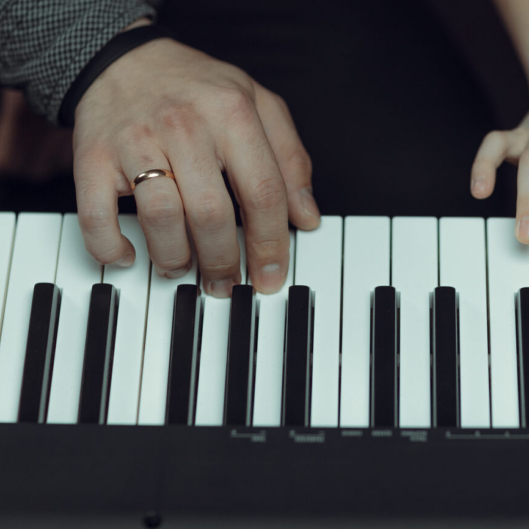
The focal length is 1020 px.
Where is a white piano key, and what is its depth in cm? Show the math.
Pixel: (416, 313)
Endpoints: (414, 217), (416, 426)
Size in the image = √((416 − 414)² + (426 − 217)²) = 209 px
Actual size ≈ 10.3 cm
Depth = focal length × actual size ÷ size in the image = 1020 × 10.3 ÷ 209 = 50.3 cm
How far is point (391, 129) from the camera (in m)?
0.663
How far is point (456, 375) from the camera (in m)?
0.486
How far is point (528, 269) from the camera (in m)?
0.512
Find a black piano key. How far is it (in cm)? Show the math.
Pixel: (241, 355)
Endpoints: (237, 425), (244, 283)
Size in the image = √((244 − 237)² + (425 − 283)²) = 142 px
Actual size ≈ 6.7 cm
Depth = focal length × actual size ÷ size in the image = 1020 × 6.7 ÷ 142 = 48.1 cm
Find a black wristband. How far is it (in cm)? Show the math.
Pixel: (103, 63)
Endpoints: (58, 111), (157, 25)
Size in the image = √((157 − 58)² + (111 − 25)²) = 131 px
Actual size ≈ 6.9 cm
Depth = focal length × actual size ÷ size in the image = 1020 × 6.9 ÷ 131 = 53.7 cm
